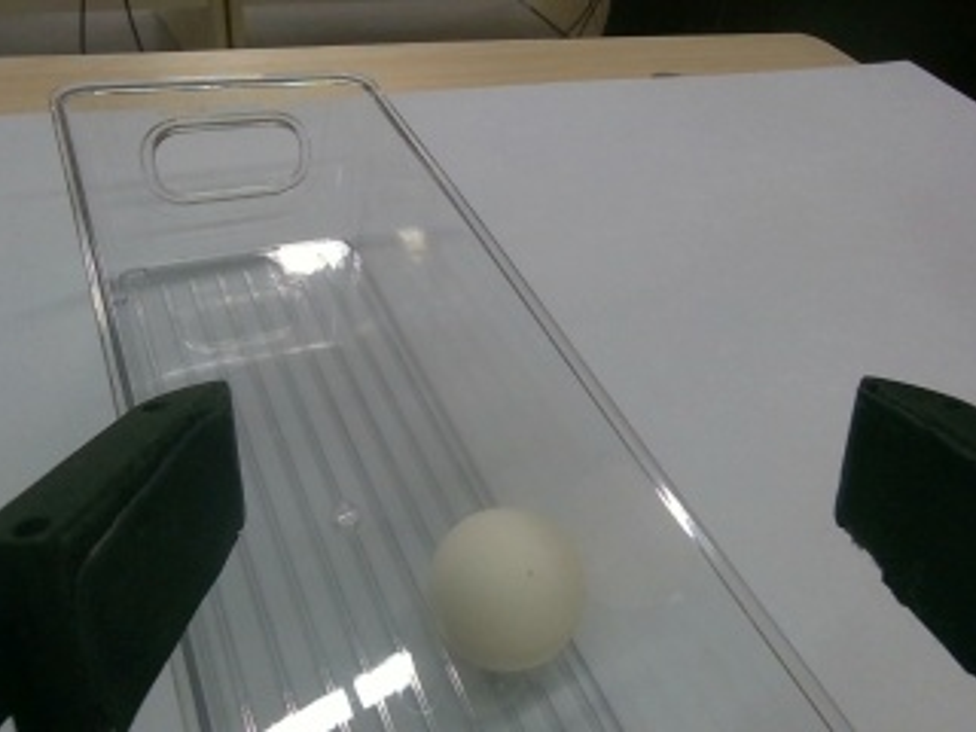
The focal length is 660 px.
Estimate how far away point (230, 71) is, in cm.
38.3
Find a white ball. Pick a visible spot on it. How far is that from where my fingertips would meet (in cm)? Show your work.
Where the fingertips would meet: pixel (529, 410), depth ≈ 11.4 cm
White ball: pixel (507, 587), depth ≈ 16.1 cm
Ahead = object depth − fingertip depth = 16.1 − 11.4 = 4.7 cm
Right of the fingertips ≈ -0.1 cm
Down from the fingertips ≈ 4.6 cm
Distance = √(ahead² + right² + down²) = √(4.7² + (-0.1)² + 4.6²) = 6.6 cm
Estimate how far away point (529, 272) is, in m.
0.29
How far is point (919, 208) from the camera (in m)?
0.41
